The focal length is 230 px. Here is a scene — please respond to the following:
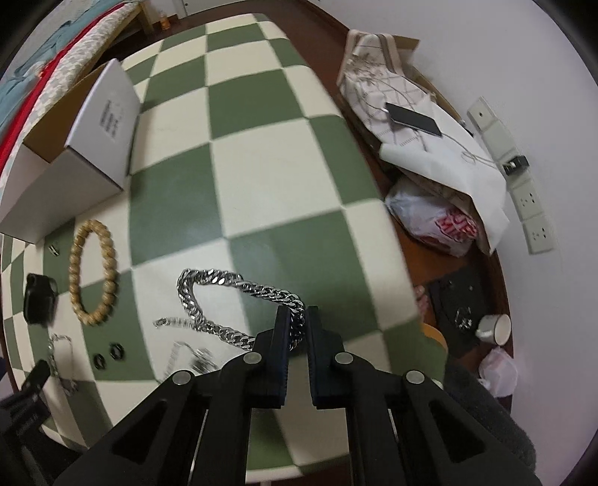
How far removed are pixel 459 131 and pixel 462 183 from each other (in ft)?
0.78

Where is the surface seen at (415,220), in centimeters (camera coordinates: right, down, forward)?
(28.8, -8.2, 50.5)

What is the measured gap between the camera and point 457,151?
1.303 ft

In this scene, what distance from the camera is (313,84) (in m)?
0.16

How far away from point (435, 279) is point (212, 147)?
2.013 feet

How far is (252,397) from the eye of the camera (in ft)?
0.20

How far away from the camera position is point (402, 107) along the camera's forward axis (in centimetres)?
44.2

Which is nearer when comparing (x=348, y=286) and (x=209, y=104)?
(x=348, y=286)

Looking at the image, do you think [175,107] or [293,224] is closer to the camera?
[293,224]

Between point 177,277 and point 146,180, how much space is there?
8.3 cm

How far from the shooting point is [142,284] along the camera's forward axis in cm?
12.8

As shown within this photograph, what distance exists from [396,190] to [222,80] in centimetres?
51.5

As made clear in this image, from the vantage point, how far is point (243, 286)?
12.9cm

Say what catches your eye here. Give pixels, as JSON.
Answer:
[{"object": "white box", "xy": [93, 149]}, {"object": "heavy silver chain", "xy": [215, 276]}]

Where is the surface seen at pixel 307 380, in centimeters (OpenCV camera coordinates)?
(0.6, 7.3, 11.9)

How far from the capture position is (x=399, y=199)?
0.54 m

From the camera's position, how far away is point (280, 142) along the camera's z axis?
14.8 centimetres
